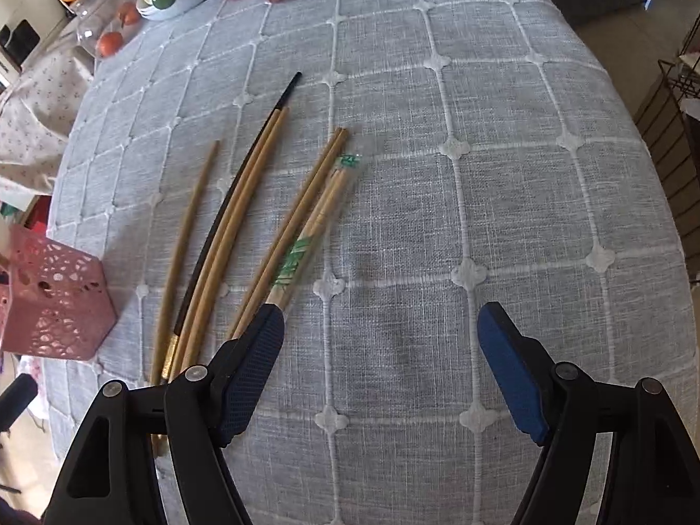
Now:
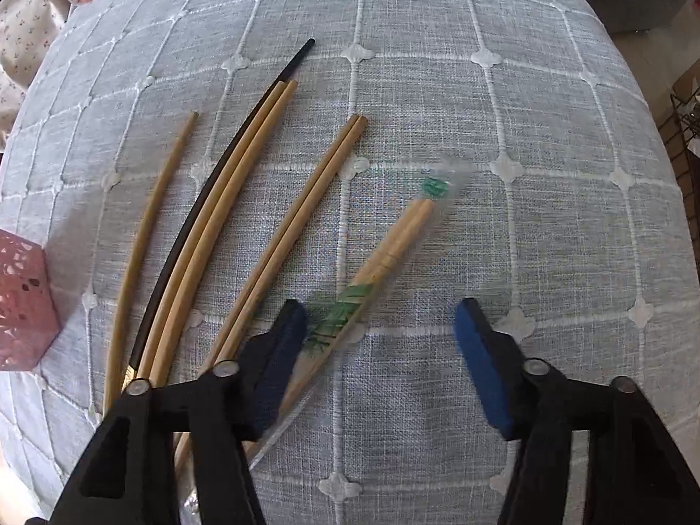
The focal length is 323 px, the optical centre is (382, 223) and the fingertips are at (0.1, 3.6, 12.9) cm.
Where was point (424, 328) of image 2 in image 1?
[391, 279]
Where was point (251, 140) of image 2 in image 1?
[258, 156]
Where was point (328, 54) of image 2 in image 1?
[312, 82]
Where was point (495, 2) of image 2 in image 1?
[448, 11]
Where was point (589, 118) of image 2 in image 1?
[535, 94]
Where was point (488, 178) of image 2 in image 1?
[438, 158]
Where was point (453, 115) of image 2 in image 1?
[408, 114]
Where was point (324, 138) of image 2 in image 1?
[312, 147]
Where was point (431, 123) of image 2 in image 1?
[391, 123]
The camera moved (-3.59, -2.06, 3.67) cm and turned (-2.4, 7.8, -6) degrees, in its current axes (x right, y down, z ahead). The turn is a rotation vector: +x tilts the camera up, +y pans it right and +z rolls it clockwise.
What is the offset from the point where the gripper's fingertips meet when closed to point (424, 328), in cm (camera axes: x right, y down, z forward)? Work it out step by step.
In image 1: (391, 279)
Lens distortion: small
Corrected for the turn = (391, 279) rotated by (2.4, -7.8, 6) degrees = (342, 264)
Disparity in x = 342 - 424 = -82 px
Pixels from centre = 342 - 382 = -40 px
Depth = (focal length * move right - pixels from centre * move ahead) / disparity = (323 * (-3.59) - (-40) * 3.67) / (-82) = (-1159.57 - (-146.8)) / (-82) = -1012.77 / (-82) = 12.4 cm
Right of the camera ≈ 1.7 cm
Down from the camera ≈ 4.2 cm
Offset = (right, down, depth) - fingertips = (1.7, 4.2, 12.4) - (0.1, 3.6, 12.9) = (1.6, 0.6, -0.5) cm
If I closed now, would that point be between the fingertips? yes
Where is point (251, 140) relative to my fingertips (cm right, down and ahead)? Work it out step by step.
In image 1: (258, 156)
Lens distortion: small
Corrected for the turn = (258, 156) rotated by (2.4, -7.8, 6) degrees = (212, 121)
Disparity in x = 212 - 251 = -39 px
Pixels from centre = 212 - 382 = -170 px
Depth = (focal length * move right - pixels from centre * move ahead) / disparity = (323 * (-3.59) - (-170) * 3.67) / (-39) = (-1159.57 - (-623.9)) / (-39) = -535.67 / (-39) = 13.7 cm
Right of the camera ≈ -6.1 cm
Down from the camera ≈ -3.9 cm
Offset = (right, down, depth) - fingertips = (-6.1, -3.9, 13.7) - (0.1, 3.6, 12.9) = (-6.2, -7.5, 0.8) cm
If I closed now, would that point be between the fingertips? no
